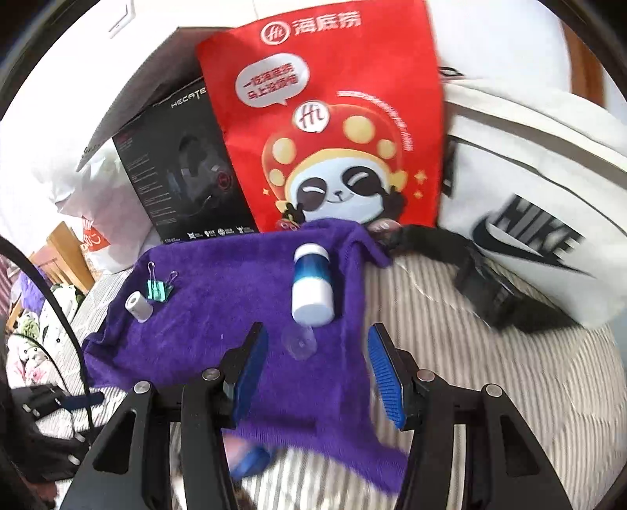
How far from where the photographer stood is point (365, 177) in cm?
23.3

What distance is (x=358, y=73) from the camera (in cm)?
16.4

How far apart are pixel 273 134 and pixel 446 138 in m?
0.177

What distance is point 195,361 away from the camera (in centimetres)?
20.3

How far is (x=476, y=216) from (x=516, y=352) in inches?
5.52

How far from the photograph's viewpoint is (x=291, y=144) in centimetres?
22.1

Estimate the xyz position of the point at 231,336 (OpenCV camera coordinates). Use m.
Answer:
(-0.086, 0.070, 0.220)

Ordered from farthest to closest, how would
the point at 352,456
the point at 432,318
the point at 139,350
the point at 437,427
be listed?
1. the point at 139,350
2. the point at 432,318
3. the point at 352,456
4. the point at 437,427

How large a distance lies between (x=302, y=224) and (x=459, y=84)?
0.232 metres

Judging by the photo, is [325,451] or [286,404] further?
[286,404]

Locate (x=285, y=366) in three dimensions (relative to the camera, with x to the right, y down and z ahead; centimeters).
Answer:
(-2.8, 8.5, 19.0)

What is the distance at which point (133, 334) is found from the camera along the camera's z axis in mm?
241

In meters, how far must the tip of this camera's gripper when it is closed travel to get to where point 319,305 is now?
0.064

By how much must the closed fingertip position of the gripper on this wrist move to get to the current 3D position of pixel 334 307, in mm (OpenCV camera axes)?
(13, 2, 92)

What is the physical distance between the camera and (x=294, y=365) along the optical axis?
189 mm

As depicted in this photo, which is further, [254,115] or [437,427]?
[254,115]

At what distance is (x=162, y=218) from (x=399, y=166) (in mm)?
361

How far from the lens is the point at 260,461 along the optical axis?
0.123 m

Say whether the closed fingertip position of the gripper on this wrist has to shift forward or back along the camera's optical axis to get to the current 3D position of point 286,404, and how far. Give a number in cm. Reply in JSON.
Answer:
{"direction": "forward", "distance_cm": 3.5}

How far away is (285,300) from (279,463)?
156 mm

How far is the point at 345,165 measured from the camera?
227 mm

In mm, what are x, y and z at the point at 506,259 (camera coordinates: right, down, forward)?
(190, -7, 189)

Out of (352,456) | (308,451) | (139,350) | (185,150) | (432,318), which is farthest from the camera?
(185,150)

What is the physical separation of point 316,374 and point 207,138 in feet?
0.917

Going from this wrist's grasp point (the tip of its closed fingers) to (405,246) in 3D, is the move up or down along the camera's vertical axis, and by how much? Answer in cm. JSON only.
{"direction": "up", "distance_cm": 5.8}

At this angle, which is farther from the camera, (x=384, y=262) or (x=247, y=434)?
(x=384, y=262)

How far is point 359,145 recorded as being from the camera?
0.211m
